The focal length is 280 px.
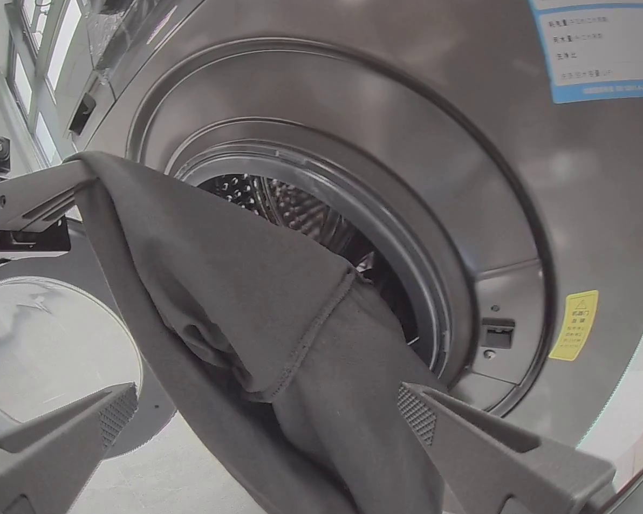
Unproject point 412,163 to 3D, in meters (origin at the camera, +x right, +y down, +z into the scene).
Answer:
(0.050, -0.049, 0.146)

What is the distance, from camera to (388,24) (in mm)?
102

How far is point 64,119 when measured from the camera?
0.252m

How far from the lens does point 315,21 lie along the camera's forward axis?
0.112 m

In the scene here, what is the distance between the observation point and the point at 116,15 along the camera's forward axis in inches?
5.31

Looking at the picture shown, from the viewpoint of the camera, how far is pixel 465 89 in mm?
107

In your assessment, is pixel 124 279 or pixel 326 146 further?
pixel 326 146

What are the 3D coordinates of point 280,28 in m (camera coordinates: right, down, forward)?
(-0.016, -0.121, 0.120)

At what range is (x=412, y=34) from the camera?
0.101 m

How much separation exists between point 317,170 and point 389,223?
54 mm

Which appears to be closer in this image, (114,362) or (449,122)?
(449,122)

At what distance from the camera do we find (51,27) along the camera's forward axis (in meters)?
0.905

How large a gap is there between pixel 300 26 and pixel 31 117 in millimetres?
3712

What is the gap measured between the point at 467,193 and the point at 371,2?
0.333ft

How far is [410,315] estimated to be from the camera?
8.39 inches

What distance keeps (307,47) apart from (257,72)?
0.040 metres

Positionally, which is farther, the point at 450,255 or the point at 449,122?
the point at 450,255
